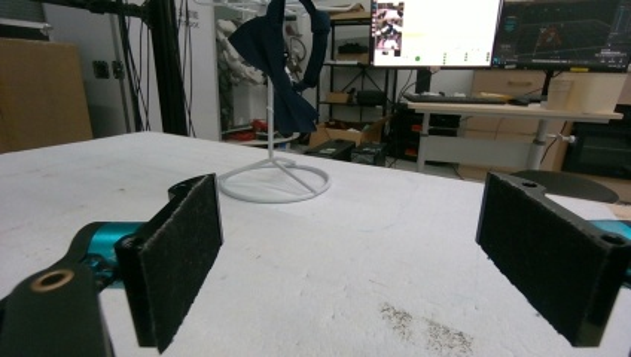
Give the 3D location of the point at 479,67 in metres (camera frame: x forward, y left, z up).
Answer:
(1.619, -0.828, 0.555)

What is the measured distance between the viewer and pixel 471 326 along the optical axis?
181 millimetres

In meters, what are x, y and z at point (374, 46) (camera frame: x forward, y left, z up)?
(1.684, -0.307, 0.684)

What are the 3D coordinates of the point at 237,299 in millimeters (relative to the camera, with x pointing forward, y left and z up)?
(199, 48, -75)

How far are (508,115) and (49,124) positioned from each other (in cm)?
221.7

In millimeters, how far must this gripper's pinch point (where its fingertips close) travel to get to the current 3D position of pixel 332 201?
237

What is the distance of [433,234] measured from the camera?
283mm

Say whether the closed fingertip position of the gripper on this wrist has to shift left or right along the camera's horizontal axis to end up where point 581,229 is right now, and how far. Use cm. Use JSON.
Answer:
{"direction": "right", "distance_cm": 4.6}

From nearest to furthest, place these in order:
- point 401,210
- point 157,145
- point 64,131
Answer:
point 401,210
point 157,145
point 64,131

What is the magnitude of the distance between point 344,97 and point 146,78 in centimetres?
196.1

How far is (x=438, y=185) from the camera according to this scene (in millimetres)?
405

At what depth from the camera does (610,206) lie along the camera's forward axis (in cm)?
35.3

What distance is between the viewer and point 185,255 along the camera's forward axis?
0.078 metres

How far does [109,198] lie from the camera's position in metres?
0.345

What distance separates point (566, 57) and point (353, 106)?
6.280 ft

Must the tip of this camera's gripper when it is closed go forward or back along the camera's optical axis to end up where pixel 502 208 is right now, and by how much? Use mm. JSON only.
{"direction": "back", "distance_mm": 21}

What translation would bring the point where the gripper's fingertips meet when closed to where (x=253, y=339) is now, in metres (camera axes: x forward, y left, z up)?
(0.057, 0.041, -0.079)

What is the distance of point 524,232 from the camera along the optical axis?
8.3 centimetres

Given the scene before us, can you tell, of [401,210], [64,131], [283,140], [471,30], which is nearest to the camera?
[401,210]

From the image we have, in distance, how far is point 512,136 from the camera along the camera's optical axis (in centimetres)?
222.9

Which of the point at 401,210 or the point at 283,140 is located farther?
the point at 283,140

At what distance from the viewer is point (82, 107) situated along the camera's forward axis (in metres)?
1.817

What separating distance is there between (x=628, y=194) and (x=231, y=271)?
283.7cm

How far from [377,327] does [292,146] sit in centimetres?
288.3

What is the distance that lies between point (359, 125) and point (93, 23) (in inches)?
80.54

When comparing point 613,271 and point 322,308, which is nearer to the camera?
point 613,271
